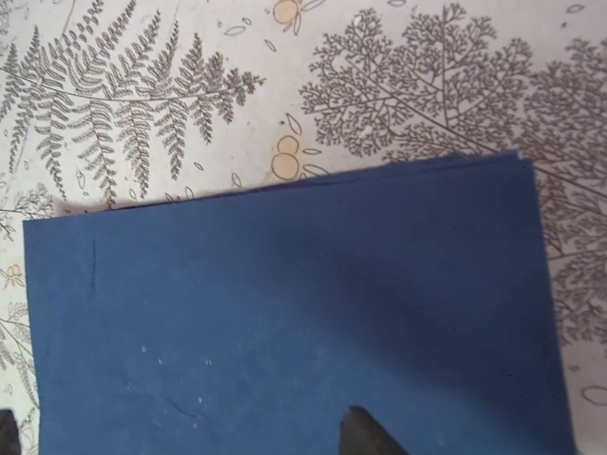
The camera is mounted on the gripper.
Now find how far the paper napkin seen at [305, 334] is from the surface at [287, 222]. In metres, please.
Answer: 0.038 m
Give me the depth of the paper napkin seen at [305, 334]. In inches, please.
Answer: 6.5 in
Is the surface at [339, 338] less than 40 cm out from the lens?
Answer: yep
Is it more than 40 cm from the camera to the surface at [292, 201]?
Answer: nope
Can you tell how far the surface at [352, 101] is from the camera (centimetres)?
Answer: 17.0 cm
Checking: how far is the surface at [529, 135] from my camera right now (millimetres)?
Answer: 159 mm
